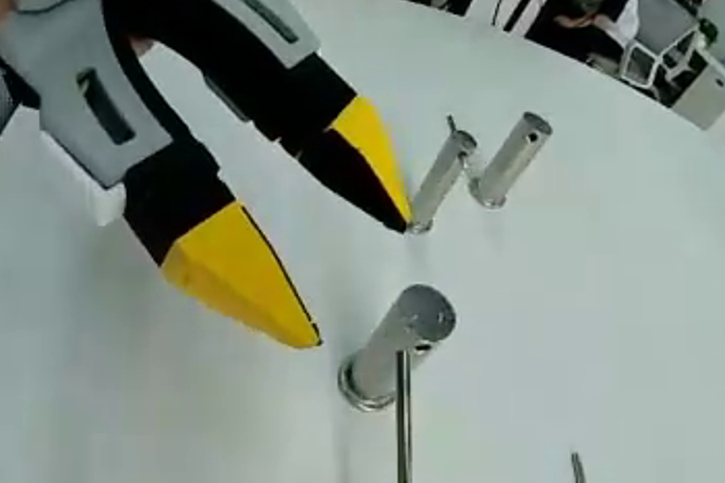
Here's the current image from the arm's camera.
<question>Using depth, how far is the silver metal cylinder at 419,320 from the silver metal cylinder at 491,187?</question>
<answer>16.0 cm</answer>
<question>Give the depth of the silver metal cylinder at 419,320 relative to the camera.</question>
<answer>13.0 cm</answer>
